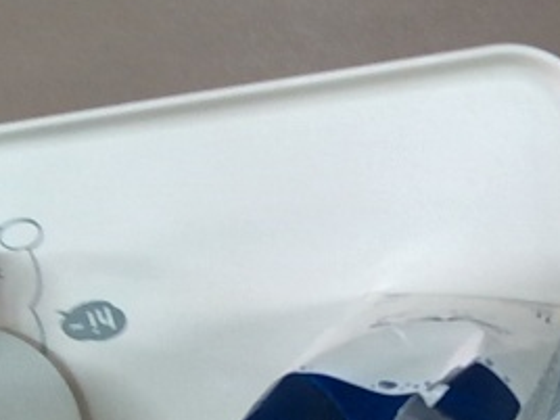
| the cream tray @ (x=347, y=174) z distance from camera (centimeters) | 29.5 |
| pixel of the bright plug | Not in frame |
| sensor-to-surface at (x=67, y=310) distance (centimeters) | 33.3 |
